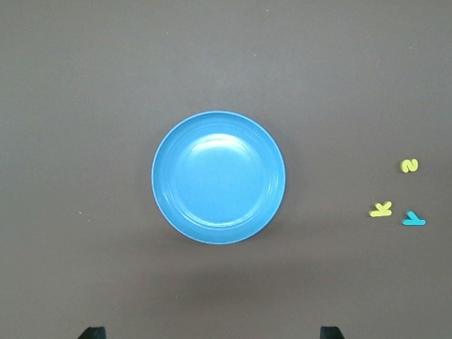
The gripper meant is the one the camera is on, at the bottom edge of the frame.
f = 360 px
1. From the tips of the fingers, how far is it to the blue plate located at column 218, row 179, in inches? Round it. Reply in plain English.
The blue plate located at column 218, row 179 lies roughly 16 inches from the fingertips.
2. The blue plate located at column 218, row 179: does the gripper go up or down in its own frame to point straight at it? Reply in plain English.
In the tool frame, pointing straight at the blue plate located at column 218, row 179 requires the gripper to move up.
